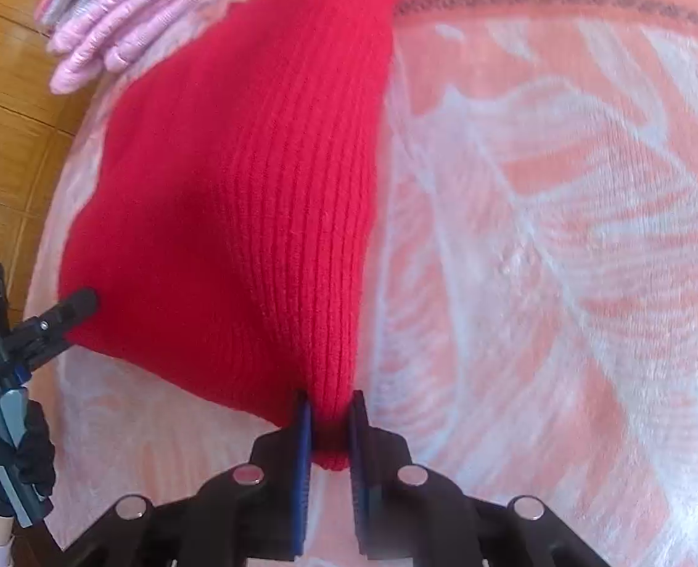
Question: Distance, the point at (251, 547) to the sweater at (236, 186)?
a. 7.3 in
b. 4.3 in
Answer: b

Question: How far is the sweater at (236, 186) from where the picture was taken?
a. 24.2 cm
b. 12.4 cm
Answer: b

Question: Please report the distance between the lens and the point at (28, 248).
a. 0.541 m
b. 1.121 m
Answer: b

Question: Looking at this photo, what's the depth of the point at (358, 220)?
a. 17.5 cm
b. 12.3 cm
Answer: b

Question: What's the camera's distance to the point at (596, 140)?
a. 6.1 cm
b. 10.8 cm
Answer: b

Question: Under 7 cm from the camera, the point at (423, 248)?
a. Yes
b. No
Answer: b

